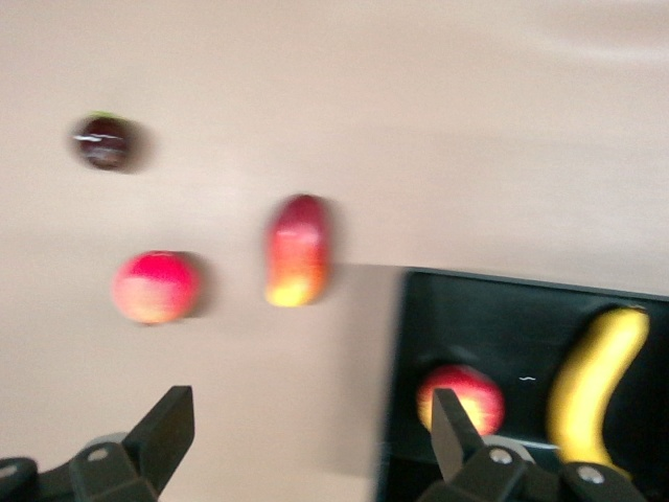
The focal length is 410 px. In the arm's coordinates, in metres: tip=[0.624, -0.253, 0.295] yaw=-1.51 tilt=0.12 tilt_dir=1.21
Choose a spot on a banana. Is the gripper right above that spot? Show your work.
Banana: at (589, 377)
Spot straight below the gripper: (358, 299)
Error right in the picture ≈ 0.230 m
Error up in the picture ≈ -0.073 m
Picture right, in the arm's axes = (cos(yaw), sin(yaw)) = (cos(-1.51), sin(-1.51)) = (0.061, -0.998)
Picture up, in the arm's axes = (-sin(yaw), cos(yaw)) = (0.998, 0.061)
Move = error right * picture right + error up * picture up = 0.230 * (0.061, -0.998) + (-0.073) * (0.998, 0.061) = (-0.059, -0.234) m
Target = tip + move = (0.624, -0.253) + (-0.059, -0.234) = (0.565, -0.487) m
Length of the move = sqrt((-0.059)^2 + (-0.234)^2) = 0.241 m
Lined up (within 0.02 m)? 0.241 >= 0.02, so no
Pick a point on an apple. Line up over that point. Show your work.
Apple: at (157, 284)
Spot straight below the gripper: (358, 299)
Error right in the picture ≈ -0.204 m
Error up in the picture ≈ 0.026 m
Picture right, in the arm's axes = (cos(yaw), sin(yaw)) = (cos(-1.51), sin(-1.51)) = (0.061, -0.998)
Picture up, in the arm's axes = (-sin(yaw), cos(yaw)) = (0.998, 0.061)
Move = error right * picture right + error up * picture up = -0.204 * (0.061, -0.998) + 0.026 * (0.998, 0.061) = (0.014, 0.205) m
Target = tip + move = (0.624, -0.253) + (0.014, 0.205) = (0.638, -0.048) m
Length of the move = sqrt(0.014^2 + 0.205^2) = 0.205 m
Lined up before the move (within 0.02 m)? 0.205 >= 0.02, so no
